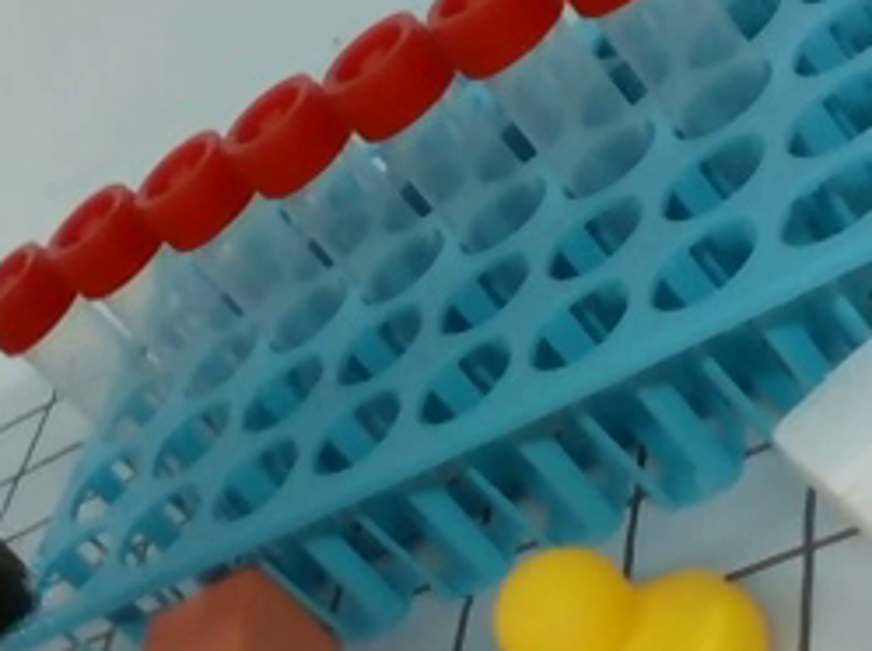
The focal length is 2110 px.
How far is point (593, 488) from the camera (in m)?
0.46
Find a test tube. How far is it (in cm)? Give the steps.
Location: (502, 29)
Edge pixels: (501, 105), (587, 38)
Span in pixels = sqrt((587 - 501)^2 + (105 - 38)^2) = 109 px
Real span ≈ 2.4 cm
Depth = focal length * real span / span in pixels = 2110 * 2.4 / 109 = 46.5 cm
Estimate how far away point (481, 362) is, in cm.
47.1
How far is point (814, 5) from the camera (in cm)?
46.8
